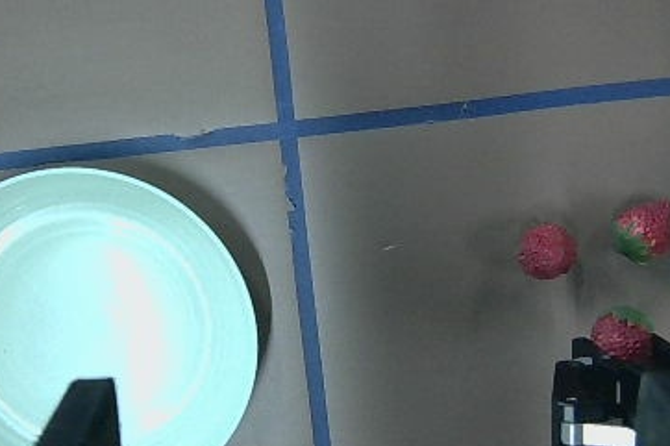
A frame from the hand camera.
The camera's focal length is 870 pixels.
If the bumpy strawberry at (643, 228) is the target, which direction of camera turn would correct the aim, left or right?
Right
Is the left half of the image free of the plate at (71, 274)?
No
